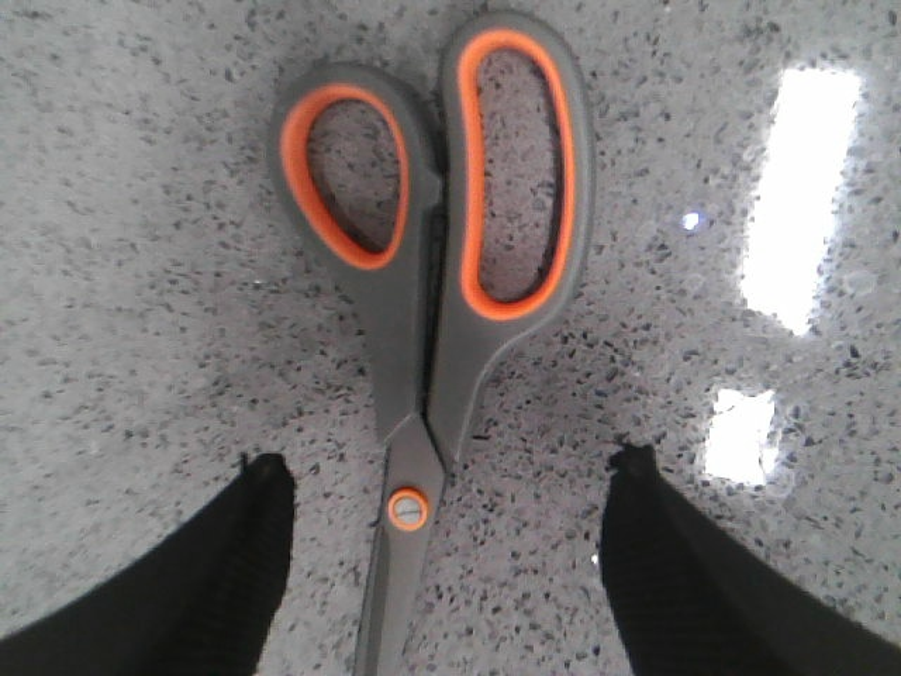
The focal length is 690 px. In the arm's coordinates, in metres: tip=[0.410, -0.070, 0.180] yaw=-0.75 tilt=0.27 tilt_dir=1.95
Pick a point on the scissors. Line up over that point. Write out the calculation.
Scissors: at (430, 369)
Spot straight below the gripper: (506, 385)
Error right in the image ≈ -0.018 m
Error up in the image ≈ 0.005 m
Image right, in the arm's axes = (cos(yaw), sin(yaw)) = (cos(-0.75), sin(-0.75)) = (0.732, -0.682)
Image up, in the arm's axes = (-sin(yaw), cos(yaw)) = (0.682, 0.732)
Move = error right × image right + error up × image up = -0.018 × (0.732, -0.682) + 0.005 × (0.682, 0.732) = (-0.010, 0.016) m
Target = tip + move = (0.410, -0.070) + (-0.010, 0.016) = (0.400, -0.054) m
Length of the move = √((-0.010)² + 0.016²) = 0.019 m
Lined up to begin with (within 0.02 m)? 0.019 < 0.02, so yes
